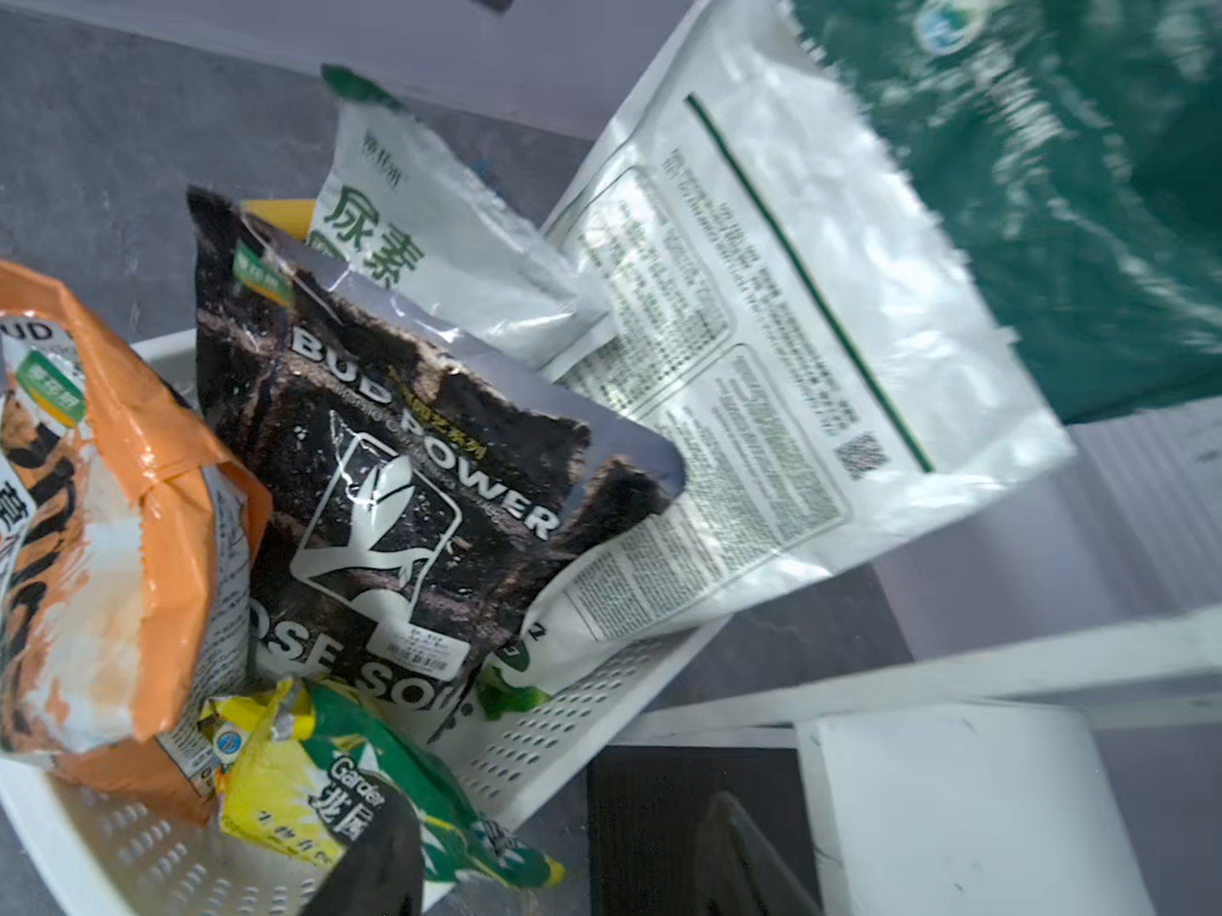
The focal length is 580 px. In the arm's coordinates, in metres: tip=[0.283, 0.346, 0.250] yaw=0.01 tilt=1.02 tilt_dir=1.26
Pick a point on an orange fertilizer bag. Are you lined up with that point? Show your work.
Orange fertilizer bag: at (128, 515)
Where the gripper would land if lowered vertically: (334, 828)
Error right in the picture ≈ -0.088 m
Error up in the picture ≈ 0.070 m
Picture right, in the arm's axes = (cos(yaw), sin(yaw)) = (cos(0.01), sin(0.01)) = (1.000, 0.010)
Picture up, in the arm's axes = (-sin(yaw), cos(yaw)) = (-0.010, 1.000)
Move = error right × picture right + error up × picture up = -0.088 × (1.000, 0.010) + 0.070 × (-0.010, 1.000) = (-0.089, 0.069) m
Target = tip + move = (0.283, 0.346) + (-0.089, 0.069) = (0.194, 0.415) m
Length of the move = √((-0.089)² + 0.069²) = 0.113 m
Lined up (within 0.02 m)? 0.113 ≥ 0.02, so no
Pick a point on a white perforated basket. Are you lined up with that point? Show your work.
White perforated basket: at (179, 900)
Where the gripper would land if lowered vertically: (334, 828)
Error right in the picture ≈ -0.057 m
Error up in the picture ≈ -0.020 m
Picture right, in the arm's axes = (cos(yaw), sin(yaw)) = (cos(0.01), sin(0.01)) = (1.000, 0.010)
Picture up, in the arm's axes = (-sin(yaw), cos(yaw)) = (-0.010, 1.000)
Move = error right × picture right + error up × picture up = -0.057 × (1.000, 0.010) + (-0.020) × (-0.010, 1.000) = (-0.057, -0.021) m
Target = tip + move = (0.283, 0.346) + (-0.057, -0.021) = (0.226, 0.325) m
Length of the move = √((-0.057)² + (-0.021)²) = 0.061 m
Lined up (within 0.02 m)? 0.061 ≥ 0.02, so no
